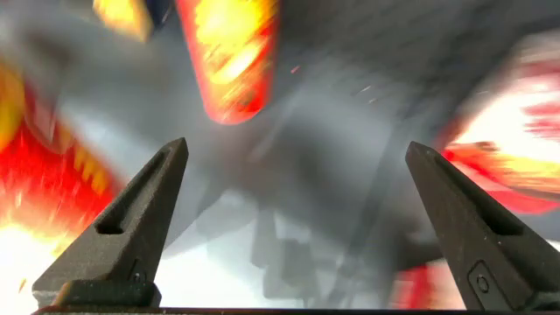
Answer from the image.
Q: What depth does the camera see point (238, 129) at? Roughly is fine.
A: 33 cm
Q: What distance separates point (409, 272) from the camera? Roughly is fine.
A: 25 cm
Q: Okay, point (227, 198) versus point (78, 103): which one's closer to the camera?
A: point (227, 198)
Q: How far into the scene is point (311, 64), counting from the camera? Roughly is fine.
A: 33 cm
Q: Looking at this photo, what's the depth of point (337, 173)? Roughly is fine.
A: 31 cm
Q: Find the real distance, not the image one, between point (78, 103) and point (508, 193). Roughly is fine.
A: 48 cm
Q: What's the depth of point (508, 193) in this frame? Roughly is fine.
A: 29 cm
